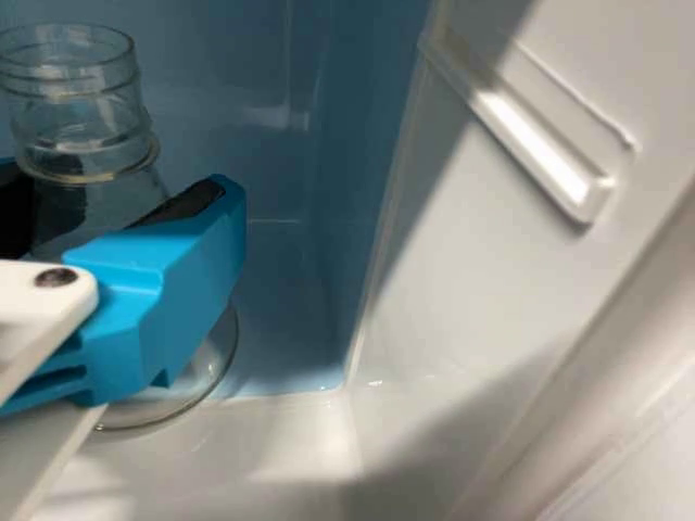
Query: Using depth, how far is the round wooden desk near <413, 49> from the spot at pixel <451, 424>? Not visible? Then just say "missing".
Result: missing
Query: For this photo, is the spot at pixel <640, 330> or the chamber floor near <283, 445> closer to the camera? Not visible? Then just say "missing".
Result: the spot at pixel <640, 330>
